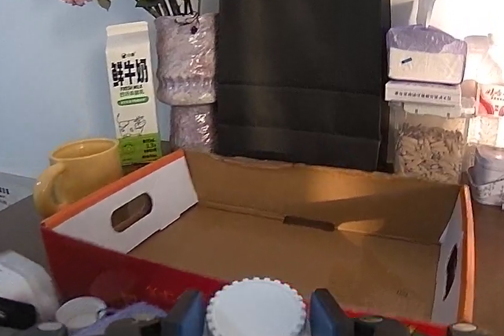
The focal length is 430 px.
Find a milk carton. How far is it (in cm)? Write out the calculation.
Location: (135, 93)
Edge pixels: (110, 97), (155, 92)
Size in the image = √((155 − 110)² + (97 − 92)²) = 45 px
True size ≈ 7.3 cm
Distance = focal length × true size ÷ size in the image = 430 × 7.3 ÷ 45 = 69.8 cm
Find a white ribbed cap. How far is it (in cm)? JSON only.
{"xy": [256, 331], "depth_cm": 13.3}
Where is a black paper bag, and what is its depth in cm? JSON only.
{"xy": [303, 58], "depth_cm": 59.1}
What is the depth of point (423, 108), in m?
0.518
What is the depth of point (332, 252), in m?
0.423
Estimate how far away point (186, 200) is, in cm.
51.5
